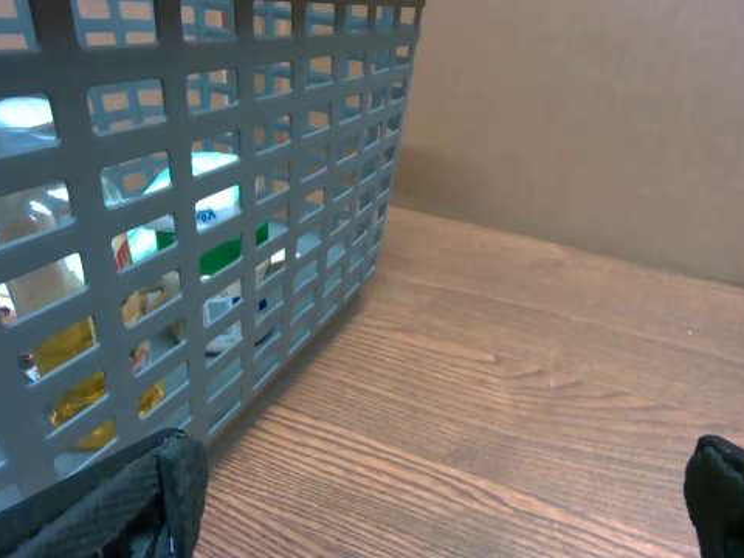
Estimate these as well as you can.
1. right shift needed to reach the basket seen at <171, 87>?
No
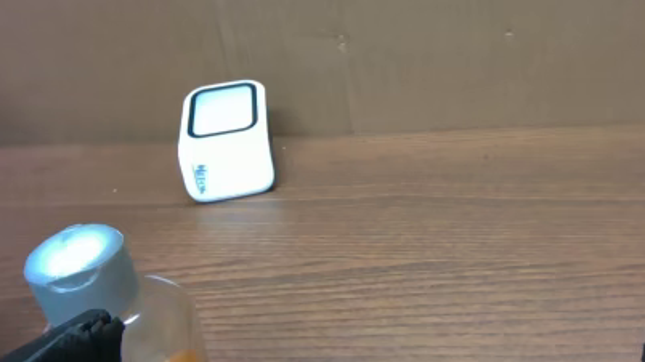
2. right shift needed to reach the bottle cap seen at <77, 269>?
No
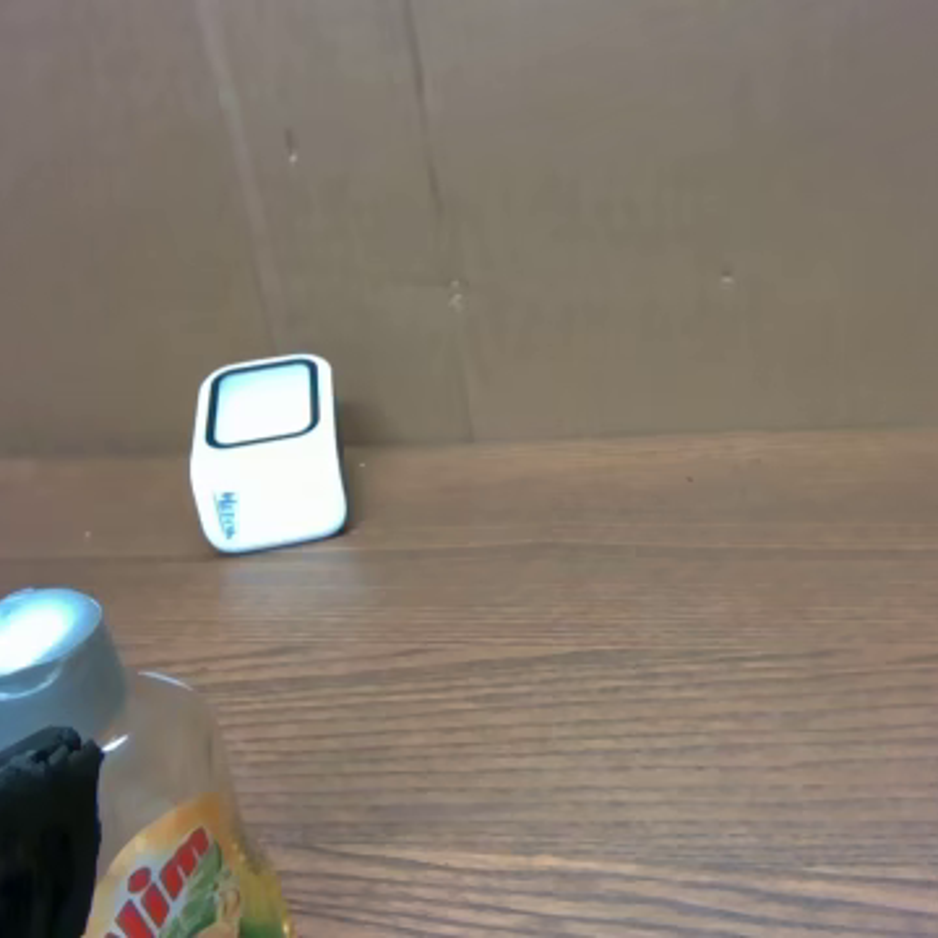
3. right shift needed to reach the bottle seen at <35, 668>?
No
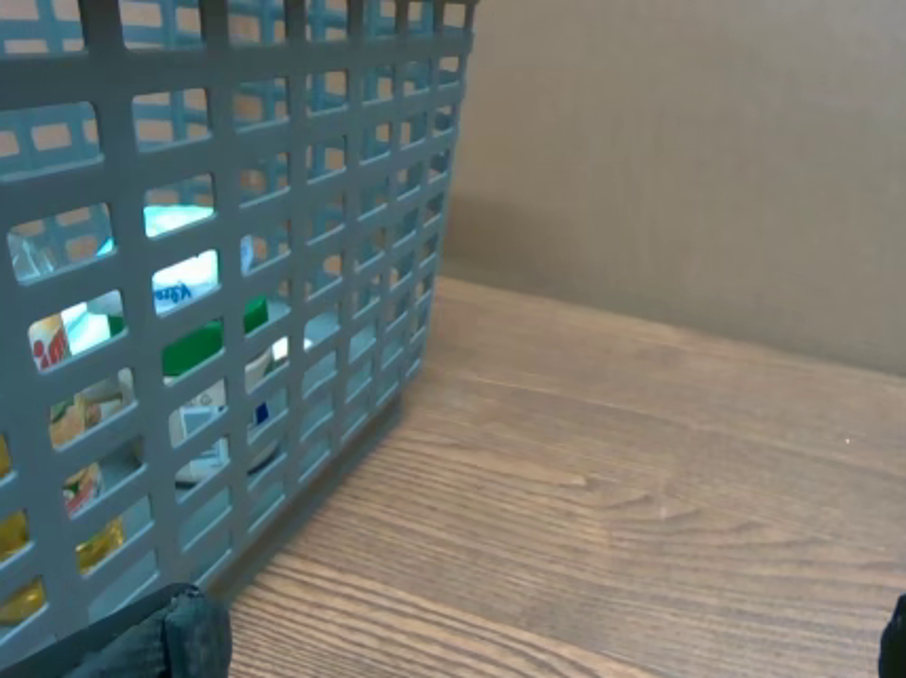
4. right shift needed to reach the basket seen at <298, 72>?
No
